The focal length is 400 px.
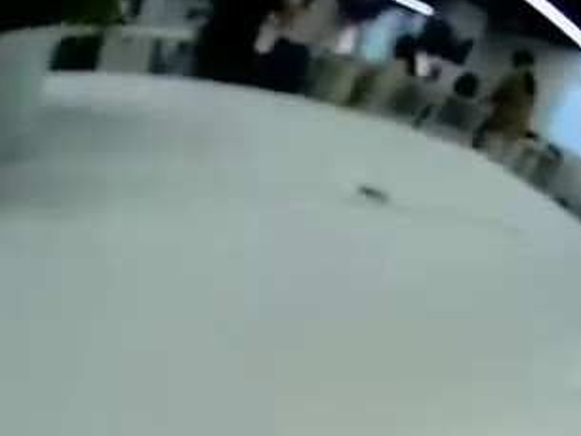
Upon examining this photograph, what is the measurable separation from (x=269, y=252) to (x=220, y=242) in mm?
37

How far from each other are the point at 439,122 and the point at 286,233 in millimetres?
2926

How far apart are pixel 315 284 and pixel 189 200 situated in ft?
0.442

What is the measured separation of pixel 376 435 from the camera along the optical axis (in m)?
0.164

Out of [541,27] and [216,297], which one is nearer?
[216,297]

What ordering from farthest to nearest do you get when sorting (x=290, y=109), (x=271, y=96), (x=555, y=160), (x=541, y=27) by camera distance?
(x=541, y=27) → (x=555, y=160) → (x=271, y=96) → (x=290, y=109)

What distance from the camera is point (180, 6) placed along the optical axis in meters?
3.977

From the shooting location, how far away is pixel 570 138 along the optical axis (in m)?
3.938

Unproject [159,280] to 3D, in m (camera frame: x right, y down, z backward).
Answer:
(-0.081, 0.033, -0.231)

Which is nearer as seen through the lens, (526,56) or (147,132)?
(147,132)

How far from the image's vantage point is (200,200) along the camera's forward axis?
33.3 centimetres

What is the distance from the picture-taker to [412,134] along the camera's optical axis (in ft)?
3.180

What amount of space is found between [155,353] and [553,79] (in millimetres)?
5629

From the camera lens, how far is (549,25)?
14.195 ft

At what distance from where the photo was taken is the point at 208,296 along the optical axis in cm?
23.1

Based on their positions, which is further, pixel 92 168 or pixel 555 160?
pixel 555 160

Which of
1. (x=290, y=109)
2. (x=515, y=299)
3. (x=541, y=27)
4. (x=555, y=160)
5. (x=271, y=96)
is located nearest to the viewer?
(x=515, y=299)

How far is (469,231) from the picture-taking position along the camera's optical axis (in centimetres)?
45.2

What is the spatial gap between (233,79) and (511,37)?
460.9 cm

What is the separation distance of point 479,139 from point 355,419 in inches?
136.33

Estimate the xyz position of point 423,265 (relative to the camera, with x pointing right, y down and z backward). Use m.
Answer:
(0.117, 0.041, -0.335)

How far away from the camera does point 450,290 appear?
308mm

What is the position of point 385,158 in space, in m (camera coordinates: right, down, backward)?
(0.151, -0.098, -0.638)
